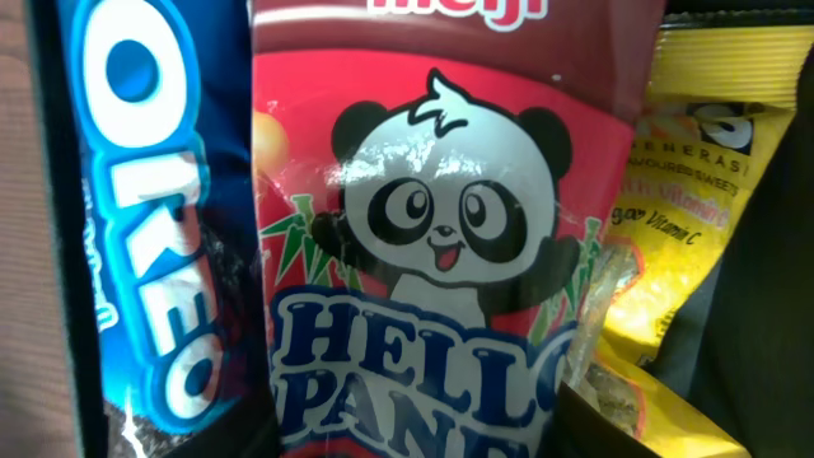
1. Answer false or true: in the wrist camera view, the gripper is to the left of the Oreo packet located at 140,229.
false
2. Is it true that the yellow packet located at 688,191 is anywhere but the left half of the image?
yes
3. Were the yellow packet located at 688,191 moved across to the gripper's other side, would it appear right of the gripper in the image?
no
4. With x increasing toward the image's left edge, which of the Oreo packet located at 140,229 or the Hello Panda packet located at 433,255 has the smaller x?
the Hello Panda packet
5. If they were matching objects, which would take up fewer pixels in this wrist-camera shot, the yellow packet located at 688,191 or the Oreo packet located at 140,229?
the yellow packet
